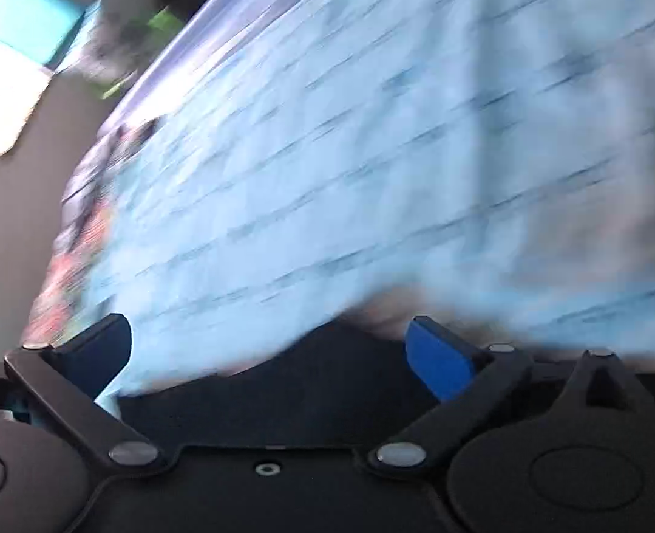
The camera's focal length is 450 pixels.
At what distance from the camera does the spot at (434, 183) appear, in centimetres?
Relative to the camera, the spot at (434, 183) sits at a depth of 25.4 centimetres.
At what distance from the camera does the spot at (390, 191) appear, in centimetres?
Relative to the camera, the spot at (390, 191) sits at a depth of 28.2 centimetres.
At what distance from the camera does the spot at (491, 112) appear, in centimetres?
Relative to the camera, the spot at (491, 112) sits at a depth of 23.8 centimetres.
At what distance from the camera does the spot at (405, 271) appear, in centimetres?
Relative to the camera, the spot at (405, 271) sits at a depth of 24.9 centimetres.
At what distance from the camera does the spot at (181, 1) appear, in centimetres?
Relative to the camera, the spot at (181, 1) sits at a depth of 215.6 centimetres.
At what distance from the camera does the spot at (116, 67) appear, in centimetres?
Relative to the camera, the spot at (116, 67) sits at a depth of 198.1 centimetres.
